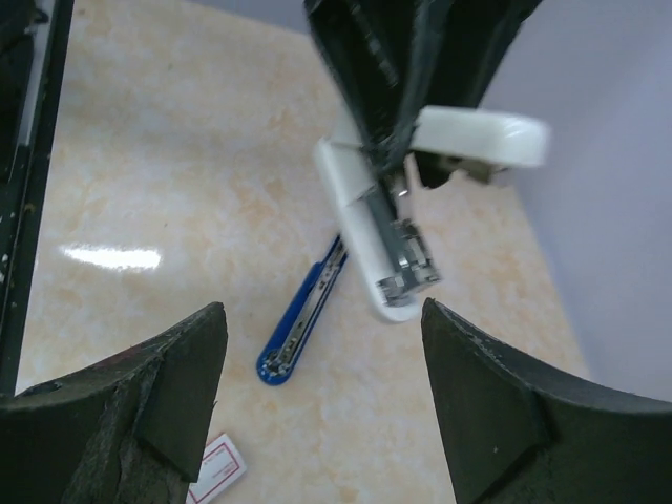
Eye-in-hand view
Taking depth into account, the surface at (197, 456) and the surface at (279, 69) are 0.62 m apart.
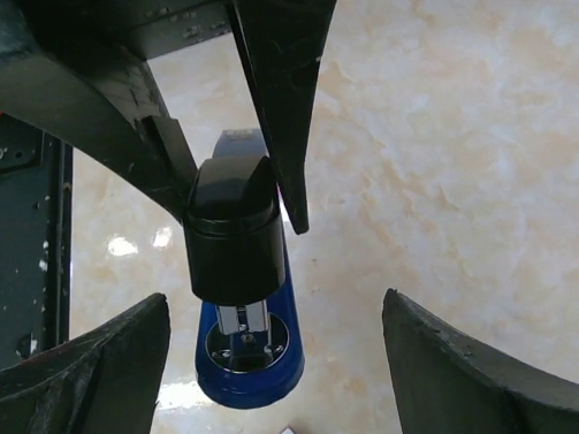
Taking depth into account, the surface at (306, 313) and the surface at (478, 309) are 0.12 m apart.
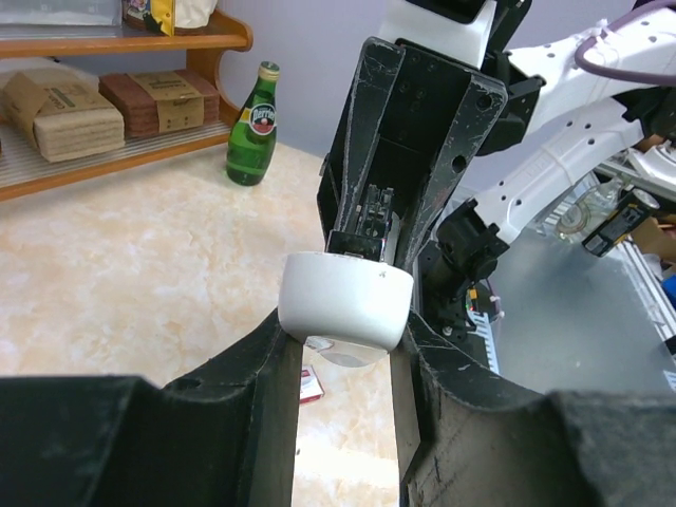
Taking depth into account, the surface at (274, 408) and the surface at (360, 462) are 0.39 m apart.
